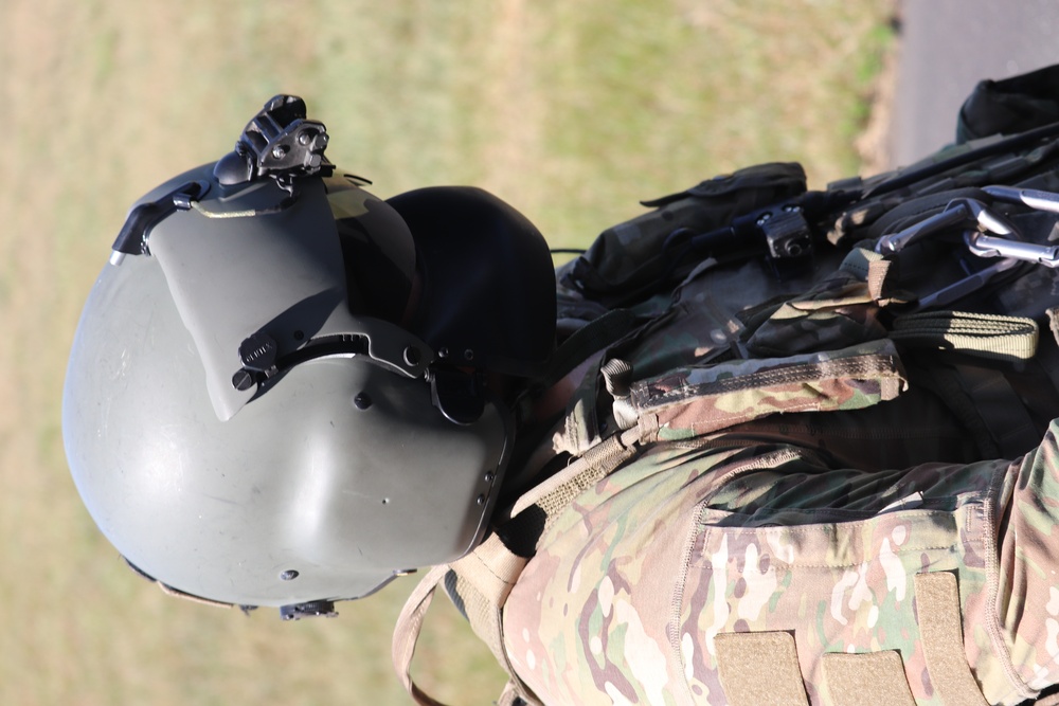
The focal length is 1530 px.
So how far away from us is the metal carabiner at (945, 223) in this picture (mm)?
920 millimetres
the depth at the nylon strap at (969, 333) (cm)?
89.4 centimetres
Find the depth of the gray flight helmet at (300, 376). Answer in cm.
89.2 centimetres
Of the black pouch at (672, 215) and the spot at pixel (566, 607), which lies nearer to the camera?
The spot at pixel (566, 607)
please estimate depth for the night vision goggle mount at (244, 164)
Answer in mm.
941 millimetres
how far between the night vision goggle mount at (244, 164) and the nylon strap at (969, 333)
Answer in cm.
44.9 centimetres
